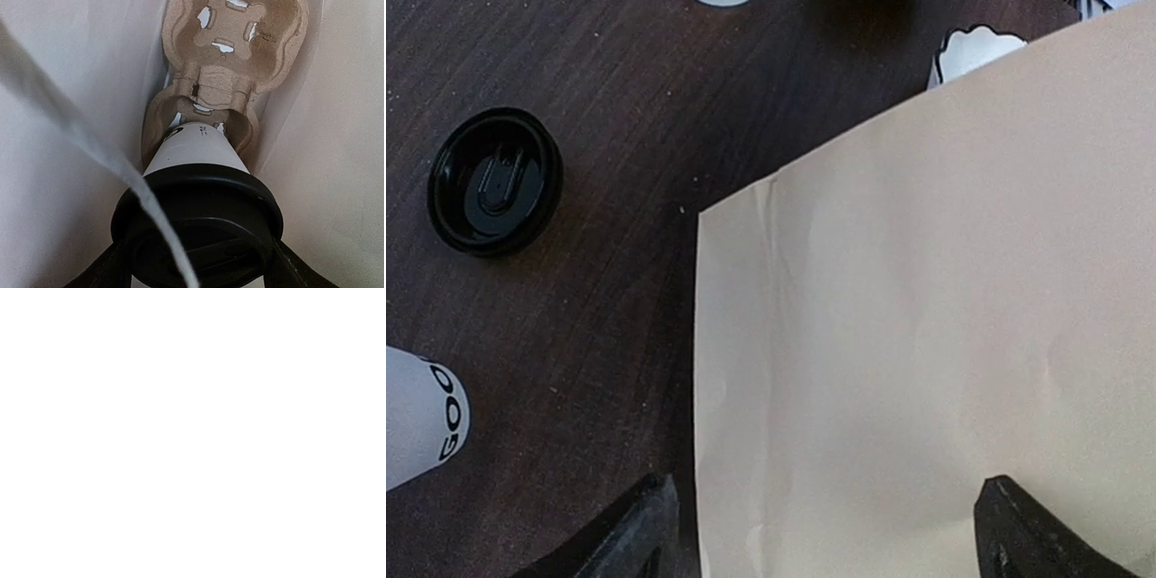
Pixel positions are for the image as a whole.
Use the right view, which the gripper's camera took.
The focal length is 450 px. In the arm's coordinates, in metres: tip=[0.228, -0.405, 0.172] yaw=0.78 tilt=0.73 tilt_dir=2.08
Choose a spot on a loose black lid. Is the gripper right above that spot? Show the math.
Loose black lid: at (495, 182)
Spot straight below the gripper: (764, 439)
Gap right in the image ≈ -0.177 m
Gap up in the image ≈ 0.137 m
Image right, in the arm's axes = (cos(yaw), sin(yaw)) = (cos(0.78), sin(0.78)) = (0.711, 0.703)
Image up, in the arm's axes = (-sin(yaw), cos(yaw)) = (-0.703, 0.711)
Move = gap right * image right + gap up * image up = -0.177 * (0.711, 0.703) + 0.137 * (-0.703, 0.711) = (-0.222, -0.027) m
Goal = tip + move = (0.228, -0.405) + (-0.222, -0.027) = (0.006, -0.432) m
Distance to move = sqrt((-0.222)^2 + (-0.027)^2) = 0.224 m
Lined up (within 0.02 m)? 0.224 >= 0.02, so no
